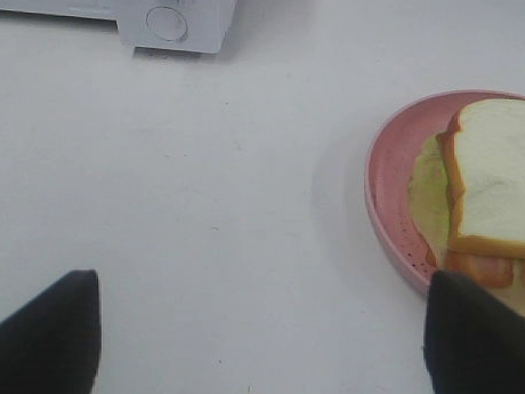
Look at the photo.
Moving the round button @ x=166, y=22 horizontally to reach the pink plate @ x=396, y=145: right or left?
a. right b. left
a
Is the round button narrow enough for the fingers, given they open to 0.09 m?
a. Yes b. No
a
The pink plate @ x=396, y=145 stays where it is. Does the round button need to move up or down in the image to get there?
a. down b. up
a
